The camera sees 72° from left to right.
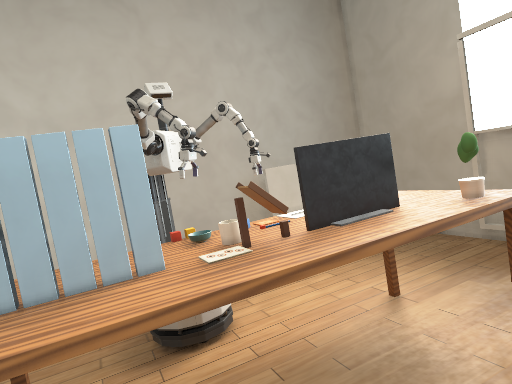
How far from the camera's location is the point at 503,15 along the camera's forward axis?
110.13 inches

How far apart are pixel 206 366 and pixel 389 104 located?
3.43 meters

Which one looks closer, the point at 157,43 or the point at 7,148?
the point at 7,148

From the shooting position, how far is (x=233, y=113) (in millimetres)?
2384

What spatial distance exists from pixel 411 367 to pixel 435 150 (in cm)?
263.5

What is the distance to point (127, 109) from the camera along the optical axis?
3.41 m

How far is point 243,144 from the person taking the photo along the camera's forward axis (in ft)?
12.86

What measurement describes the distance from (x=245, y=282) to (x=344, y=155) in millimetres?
886

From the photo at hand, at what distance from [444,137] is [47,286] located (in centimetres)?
362.2

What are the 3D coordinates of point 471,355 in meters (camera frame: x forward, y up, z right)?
(1.672, -0.770, 1.015)

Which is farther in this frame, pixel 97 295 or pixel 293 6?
pixel 293 6

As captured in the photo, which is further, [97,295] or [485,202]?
[485,202]

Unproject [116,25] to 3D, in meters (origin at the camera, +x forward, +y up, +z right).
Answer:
(3.373, 1.582, -1.325)

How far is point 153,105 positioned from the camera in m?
1.70

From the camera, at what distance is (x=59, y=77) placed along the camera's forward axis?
10.396ft

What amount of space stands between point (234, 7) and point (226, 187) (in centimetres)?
197.3

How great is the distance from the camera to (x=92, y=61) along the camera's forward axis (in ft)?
10.77

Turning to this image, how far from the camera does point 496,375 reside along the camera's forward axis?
4.953ft

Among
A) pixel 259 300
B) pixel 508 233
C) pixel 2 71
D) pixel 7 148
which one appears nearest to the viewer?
pixel 7 148

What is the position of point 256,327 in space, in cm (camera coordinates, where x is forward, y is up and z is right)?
(234.1, -89.4, 0.3)

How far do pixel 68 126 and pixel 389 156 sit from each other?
2779 millimetres

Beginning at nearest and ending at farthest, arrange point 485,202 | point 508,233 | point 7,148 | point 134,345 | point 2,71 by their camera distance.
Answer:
point 7,148
point 485,202
point 508,233
point 134,345
point 2,71

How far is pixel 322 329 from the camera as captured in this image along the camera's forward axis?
216.3 cm
